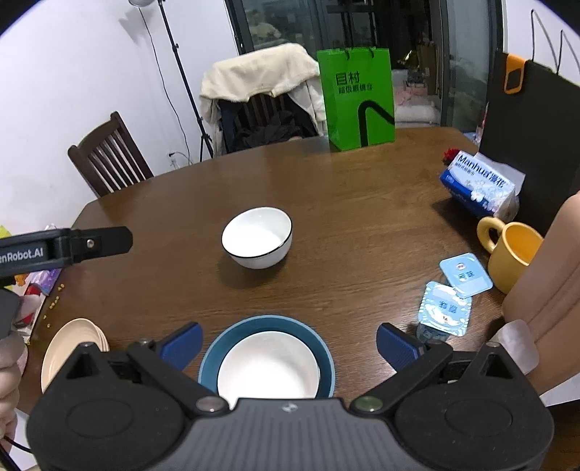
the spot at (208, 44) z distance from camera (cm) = 130.9
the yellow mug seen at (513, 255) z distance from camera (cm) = 28.2
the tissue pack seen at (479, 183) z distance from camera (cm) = 36.7
